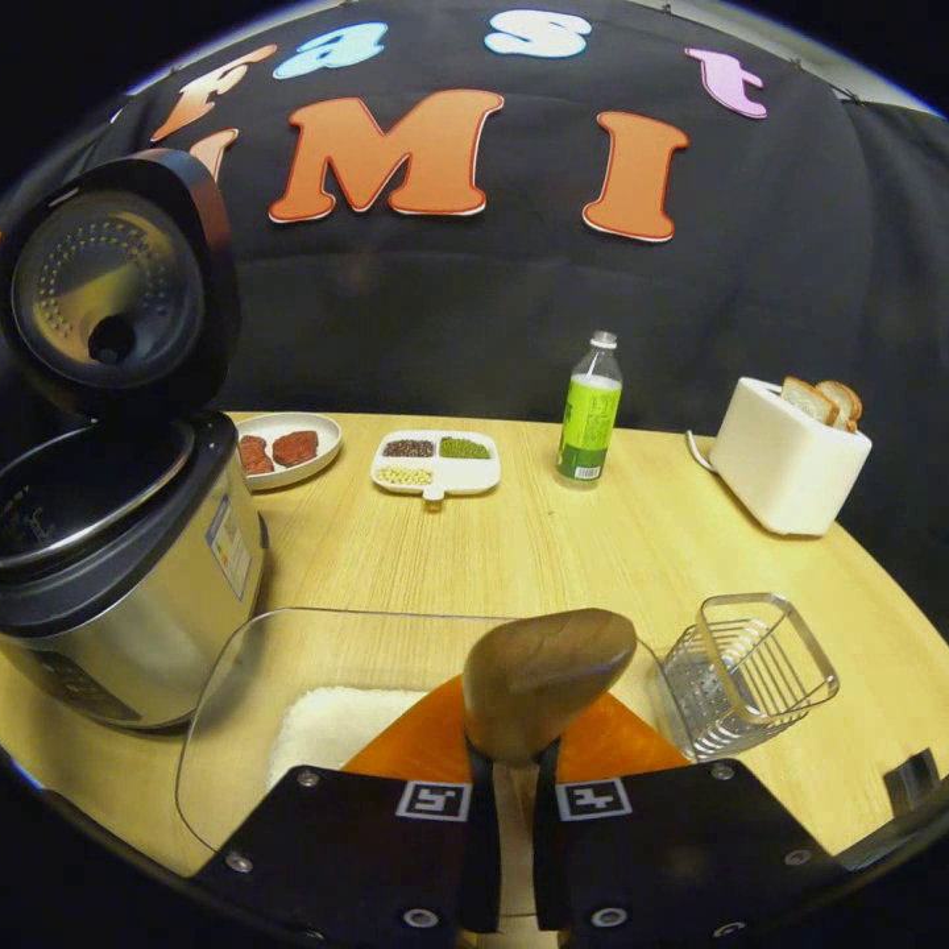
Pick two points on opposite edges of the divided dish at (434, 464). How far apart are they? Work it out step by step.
True size ≈ 16.2 cm
Opposite edges: (371, 465), (500, 465)
Size in pixels = 500 − 371 = 129 px
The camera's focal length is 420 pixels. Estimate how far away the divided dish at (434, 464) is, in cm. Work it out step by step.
Depth = focal length × true size / size in pixels = 420 × 16.2 / 129 = 52.7 cm
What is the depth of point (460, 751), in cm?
8.4
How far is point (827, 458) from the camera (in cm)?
36.5
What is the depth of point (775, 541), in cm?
42.5
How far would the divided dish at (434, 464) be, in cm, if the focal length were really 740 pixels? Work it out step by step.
Depth = focal length × true size / size in pixels = 740 × 16.2 / 129 = 92.9 cm
